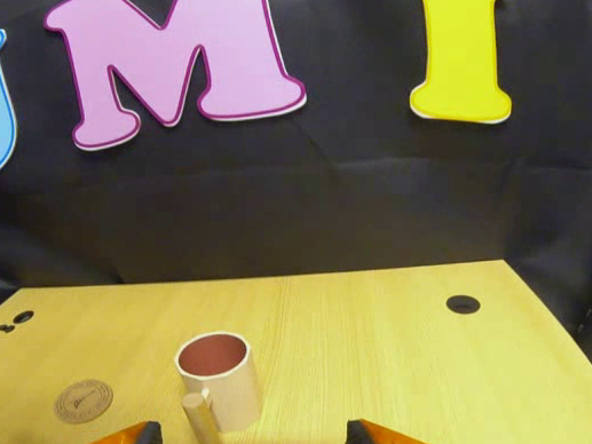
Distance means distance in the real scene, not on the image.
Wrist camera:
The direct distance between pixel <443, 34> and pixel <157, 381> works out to 68.1 centimetres.
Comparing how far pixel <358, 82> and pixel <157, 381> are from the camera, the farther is pixel <358, 82>.
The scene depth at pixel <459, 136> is 51.6 centimetres.
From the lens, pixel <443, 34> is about 44.0 centimetres away.
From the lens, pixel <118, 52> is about 43.2 centimetres away.
